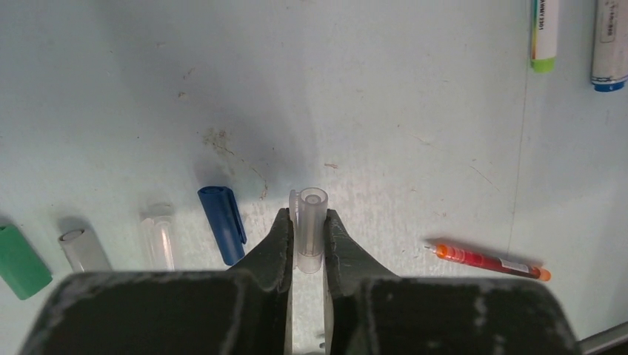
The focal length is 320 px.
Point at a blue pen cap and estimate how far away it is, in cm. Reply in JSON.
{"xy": [216, 196], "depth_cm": 14.2}
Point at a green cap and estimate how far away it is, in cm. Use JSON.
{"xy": [24, 273], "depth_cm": 13.2}
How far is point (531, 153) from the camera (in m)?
0.20
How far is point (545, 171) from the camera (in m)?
0.21
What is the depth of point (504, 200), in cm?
20.7
